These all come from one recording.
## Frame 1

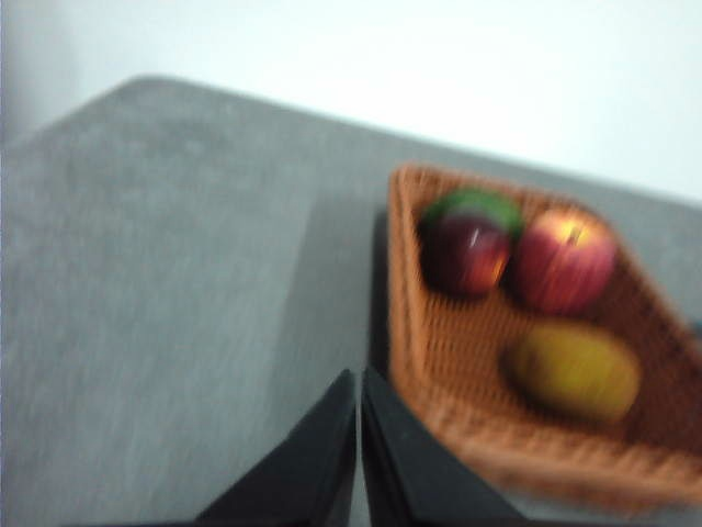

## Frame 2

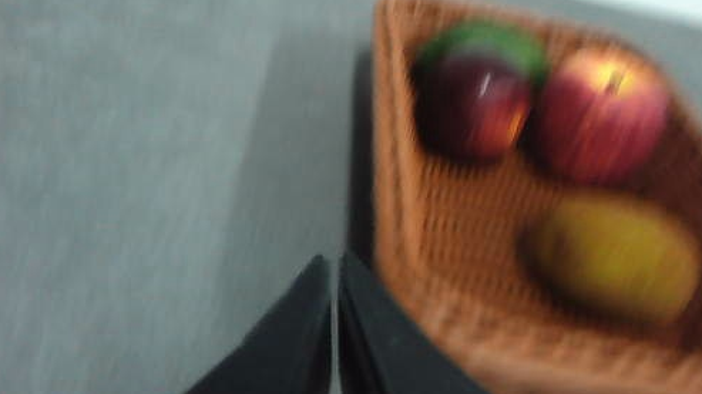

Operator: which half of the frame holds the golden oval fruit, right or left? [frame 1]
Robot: Right.
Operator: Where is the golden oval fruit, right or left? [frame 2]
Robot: Right.
